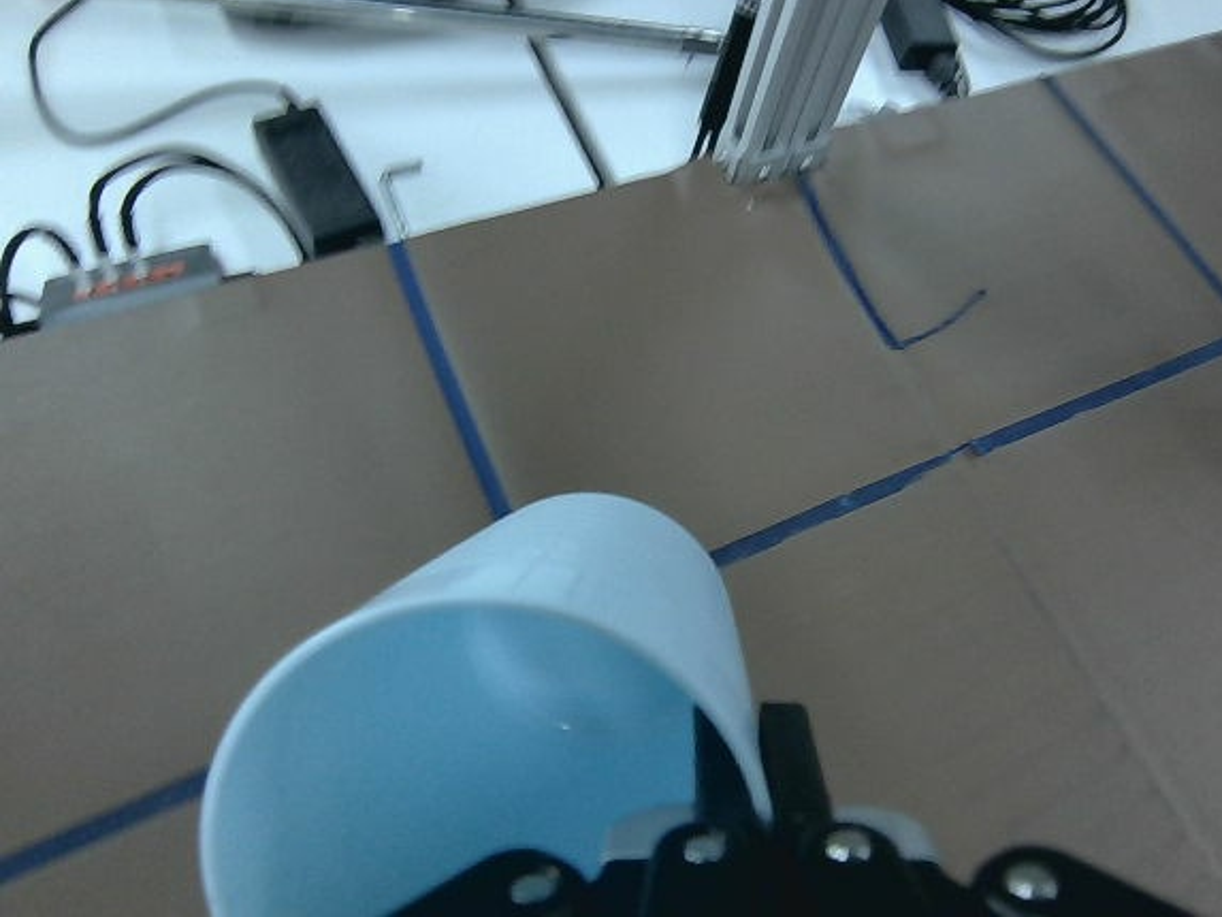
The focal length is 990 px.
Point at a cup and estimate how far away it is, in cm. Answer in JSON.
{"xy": [500, 704], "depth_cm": 21.3}
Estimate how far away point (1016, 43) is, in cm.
96.6
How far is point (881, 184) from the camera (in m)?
0.697
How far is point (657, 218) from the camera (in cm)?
64.0
